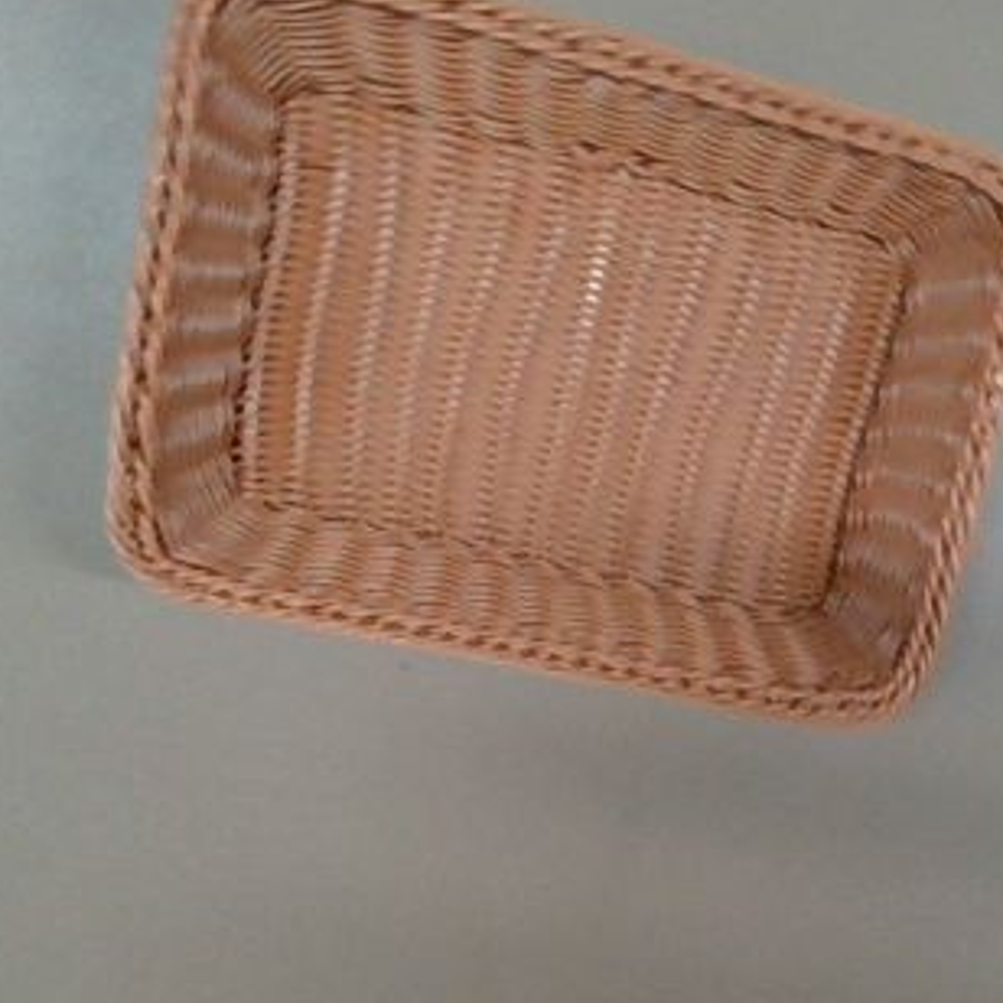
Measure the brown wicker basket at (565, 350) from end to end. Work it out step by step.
Actual span ~ 34.2 cm
Edges: (141, 250), (996, 421)
Span in the image = sqrt((996 - 141)**2 + (421 - 250)**2) = 872 px
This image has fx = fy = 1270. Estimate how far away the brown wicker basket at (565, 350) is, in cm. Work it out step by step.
Depth = focal length * actual span / span in the image = 1270 * 34.2 / 872 = 49.8 cm
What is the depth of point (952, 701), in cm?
62.6
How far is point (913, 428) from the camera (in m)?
0.559
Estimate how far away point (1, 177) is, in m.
0.497
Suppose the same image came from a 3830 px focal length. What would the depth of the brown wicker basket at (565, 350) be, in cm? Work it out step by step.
Depth = focal length * actual span / span in the image = 3830 * 34.2 / 872 = 150.2 cm
